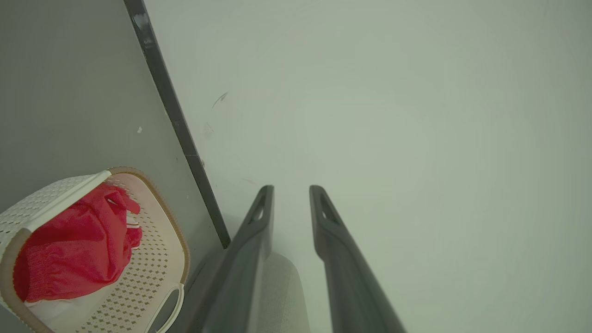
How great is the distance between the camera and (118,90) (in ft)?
1.592

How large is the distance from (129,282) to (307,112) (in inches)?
21.07

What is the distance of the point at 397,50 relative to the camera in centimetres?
46.0

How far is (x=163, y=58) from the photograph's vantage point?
559 mm

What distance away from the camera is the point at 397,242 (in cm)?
70.9

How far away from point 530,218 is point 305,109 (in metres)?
0.649

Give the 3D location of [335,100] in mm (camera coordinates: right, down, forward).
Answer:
(94, -140, 536)

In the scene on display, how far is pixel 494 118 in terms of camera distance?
472 millimetres

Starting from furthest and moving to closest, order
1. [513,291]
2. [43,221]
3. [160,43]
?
1. [513,291]
2. [160,43]
3. [43,221]

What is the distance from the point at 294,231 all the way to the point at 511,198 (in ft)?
2.001

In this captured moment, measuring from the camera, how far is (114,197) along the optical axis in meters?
0.343

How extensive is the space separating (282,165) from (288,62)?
0.917 feet

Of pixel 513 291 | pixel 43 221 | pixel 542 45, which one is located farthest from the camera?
pixel 513 291

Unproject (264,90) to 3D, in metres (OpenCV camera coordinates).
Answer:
(-0.077, -0.168, 0.557)

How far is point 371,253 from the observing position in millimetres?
757

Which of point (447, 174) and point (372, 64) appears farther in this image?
point (447, 174)

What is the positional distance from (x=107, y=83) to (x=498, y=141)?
33.73 inches

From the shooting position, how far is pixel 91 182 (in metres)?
0.282

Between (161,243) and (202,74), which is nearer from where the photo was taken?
(161,243)

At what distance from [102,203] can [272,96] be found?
1.293 ft

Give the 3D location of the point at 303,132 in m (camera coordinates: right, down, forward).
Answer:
(0.020, -0.070, 0.594)

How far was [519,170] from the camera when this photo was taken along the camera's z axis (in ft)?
1.665

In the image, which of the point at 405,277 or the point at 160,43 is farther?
the point at 405,277
